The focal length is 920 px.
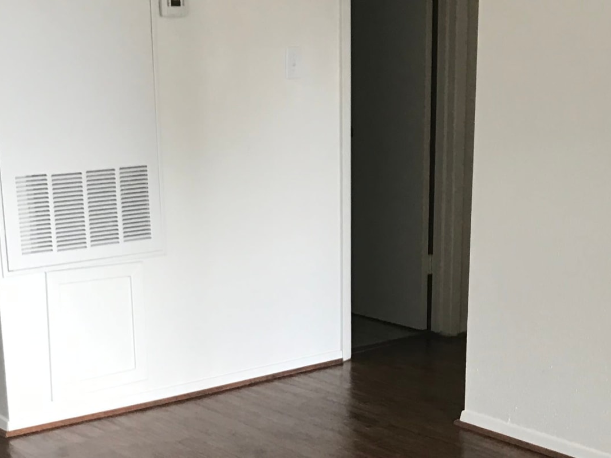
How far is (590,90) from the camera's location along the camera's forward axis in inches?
101

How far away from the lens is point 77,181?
2.94 meters

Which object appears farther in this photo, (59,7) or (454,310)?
(454,310)

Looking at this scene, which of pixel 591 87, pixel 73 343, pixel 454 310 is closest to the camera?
pixel 591 87

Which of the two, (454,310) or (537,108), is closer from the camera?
(537,108)

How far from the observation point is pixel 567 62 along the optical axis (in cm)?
260

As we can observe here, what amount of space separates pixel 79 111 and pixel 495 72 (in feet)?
4.28

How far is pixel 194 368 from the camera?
3.34 m

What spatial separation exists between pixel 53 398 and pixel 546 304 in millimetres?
1623

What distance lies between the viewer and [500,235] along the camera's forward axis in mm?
2842

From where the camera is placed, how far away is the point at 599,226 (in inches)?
103

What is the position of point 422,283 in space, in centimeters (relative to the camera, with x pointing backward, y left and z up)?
(-416, -53, -25)

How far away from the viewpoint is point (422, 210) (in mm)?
4124

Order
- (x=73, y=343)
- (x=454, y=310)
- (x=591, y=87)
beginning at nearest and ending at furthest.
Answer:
(x=591, y=87)
(x=73, y=343)
(x=454, y=310)

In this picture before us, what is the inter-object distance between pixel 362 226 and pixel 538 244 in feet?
5.77

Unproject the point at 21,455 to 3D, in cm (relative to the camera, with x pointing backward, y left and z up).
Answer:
(-282, 88, -70)

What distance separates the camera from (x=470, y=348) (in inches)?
118

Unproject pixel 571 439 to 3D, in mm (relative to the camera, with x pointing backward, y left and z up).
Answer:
(-2759, -796, -630)

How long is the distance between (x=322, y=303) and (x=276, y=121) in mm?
757

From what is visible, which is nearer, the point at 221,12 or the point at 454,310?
the point at 221,12

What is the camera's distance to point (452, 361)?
12.2 feet

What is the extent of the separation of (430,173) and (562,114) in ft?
4.76

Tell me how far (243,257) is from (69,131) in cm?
83
